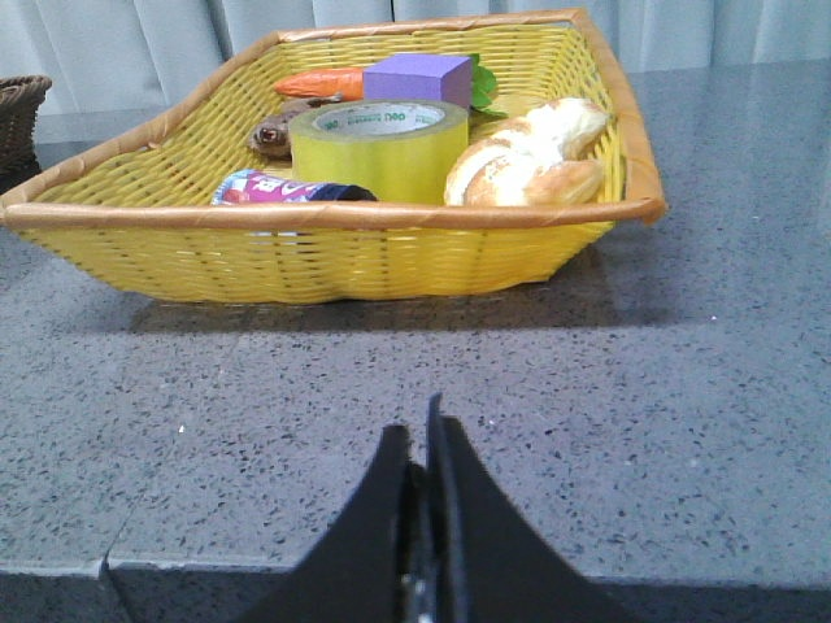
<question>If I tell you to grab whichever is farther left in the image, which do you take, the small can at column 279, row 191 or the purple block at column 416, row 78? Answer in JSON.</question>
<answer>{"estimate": "the small can"}</answer>
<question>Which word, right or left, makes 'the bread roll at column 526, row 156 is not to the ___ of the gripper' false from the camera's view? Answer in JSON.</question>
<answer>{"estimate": "right"}</answer>
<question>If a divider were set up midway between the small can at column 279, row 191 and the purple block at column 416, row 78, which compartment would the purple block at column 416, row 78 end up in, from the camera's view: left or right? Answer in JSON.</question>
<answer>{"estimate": "right"}</answer>
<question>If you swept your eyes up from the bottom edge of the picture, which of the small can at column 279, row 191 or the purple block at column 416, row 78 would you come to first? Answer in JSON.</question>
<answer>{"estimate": "the small can"}</answer>
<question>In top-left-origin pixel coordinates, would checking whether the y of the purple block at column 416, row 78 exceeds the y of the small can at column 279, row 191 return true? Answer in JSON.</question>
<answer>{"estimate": "no"}</answer>
